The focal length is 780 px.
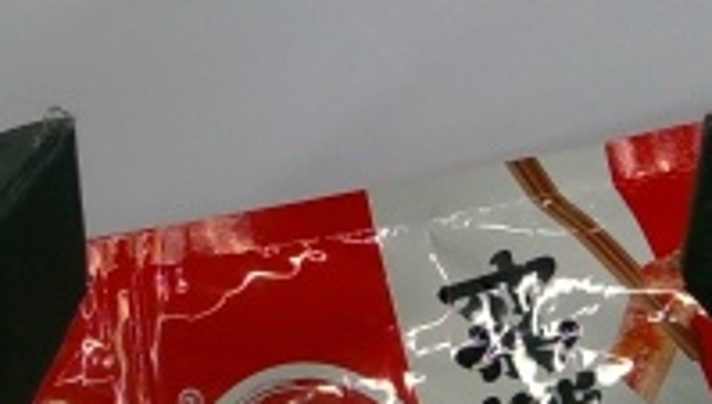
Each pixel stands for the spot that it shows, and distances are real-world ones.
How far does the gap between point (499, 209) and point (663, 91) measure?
63mm

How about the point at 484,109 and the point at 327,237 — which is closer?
the point at 327,237

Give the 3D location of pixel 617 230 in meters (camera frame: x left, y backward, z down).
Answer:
(-0.058, -0.179, 0.006)

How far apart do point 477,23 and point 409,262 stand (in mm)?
77

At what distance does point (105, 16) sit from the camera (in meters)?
0.219

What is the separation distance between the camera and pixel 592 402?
169mm

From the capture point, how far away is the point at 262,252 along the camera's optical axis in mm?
182

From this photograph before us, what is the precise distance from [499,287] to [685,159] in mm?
54

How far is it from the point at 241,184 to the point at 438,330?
6.1 cm

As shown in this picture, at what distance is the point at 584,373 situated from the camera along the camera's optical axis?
0.560ft

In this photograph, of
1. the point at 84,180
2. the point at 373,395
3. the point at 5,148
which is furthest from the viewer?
the point at 84,180

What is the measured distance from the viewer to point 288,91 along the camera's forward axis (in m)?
0.210

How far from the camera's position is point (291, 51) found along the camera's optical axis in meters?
0.215

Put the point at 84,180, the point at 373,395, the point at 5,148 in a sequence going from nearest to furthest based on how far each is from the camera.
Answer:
the point at 5,148 → the point at 373,395 → the point at 84,180

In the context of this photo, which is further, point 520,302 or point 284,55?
point 284,55

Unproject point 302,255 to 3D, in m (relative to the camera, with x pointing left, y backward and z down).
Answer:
(0.013, -0.183, 0.012)

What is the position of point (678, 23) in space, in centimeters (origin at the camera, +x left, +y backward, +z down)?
(-9.0, -21.9, -5.0)

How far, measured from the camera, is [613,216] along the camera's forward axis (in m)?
0.181

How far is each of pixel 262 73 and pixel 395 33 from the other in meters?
0.039

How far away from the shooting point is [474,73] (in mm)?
213

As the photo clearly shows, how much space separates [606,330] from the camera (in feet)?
0.563

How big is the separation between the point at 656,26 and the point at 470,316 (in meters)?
0.103
